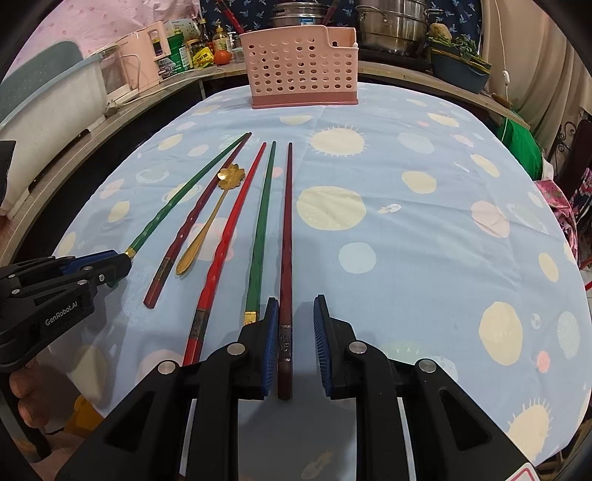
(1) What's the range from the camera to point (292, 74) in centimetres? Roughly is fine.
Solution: 29 cm.
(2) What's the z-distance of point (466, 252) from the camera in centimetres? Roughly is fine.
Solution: 14 cm.
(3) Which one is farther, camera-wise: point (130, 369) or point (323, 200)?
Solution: Point (323, 200).
